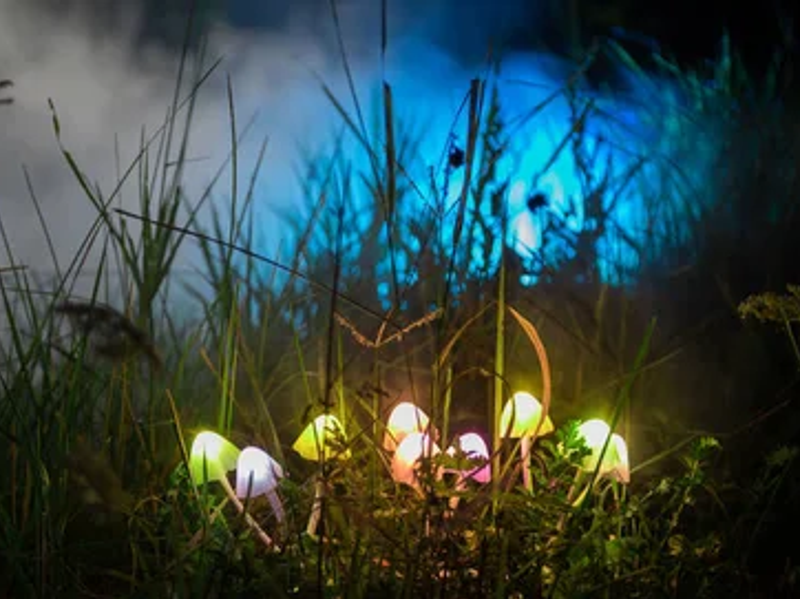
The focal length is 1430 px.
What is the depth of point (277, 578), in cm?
94.2
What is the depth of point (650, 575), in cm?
98.4
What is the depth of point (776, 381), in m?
1.349
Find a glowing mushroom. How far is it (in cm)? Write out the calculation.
Location: (321, 452)
Opposite edges: (312, 536), (325, 414)
Span in pixels = sqrt((325 - 312)**2 + (536 - 414)**2) = 123 px
Actual span ~ 8.5 cm
Distance = focal length * actual span / span in pixels = 1430 * 8.5 / 123 = 98.8 cm
